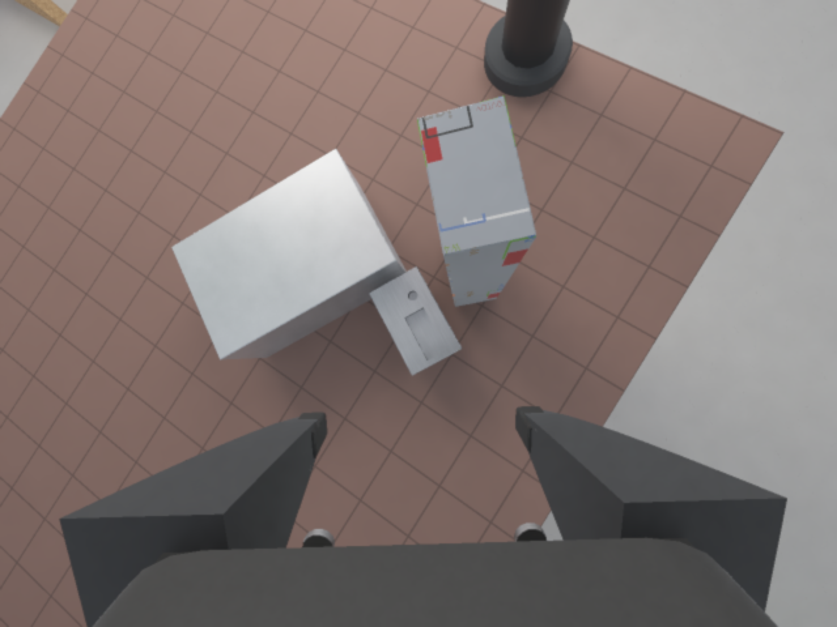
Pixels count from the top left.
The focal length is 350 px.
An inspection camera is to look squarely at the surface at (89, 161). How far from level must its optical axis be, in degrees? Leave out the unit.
90
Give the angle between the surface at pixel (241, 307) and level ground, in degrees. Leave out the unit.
0
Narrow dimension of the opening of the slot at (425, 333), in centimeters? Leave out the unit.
2
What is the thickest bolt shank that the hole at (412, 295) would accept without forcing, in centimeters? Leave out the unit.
1
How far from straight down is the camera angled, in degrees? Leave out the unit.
9
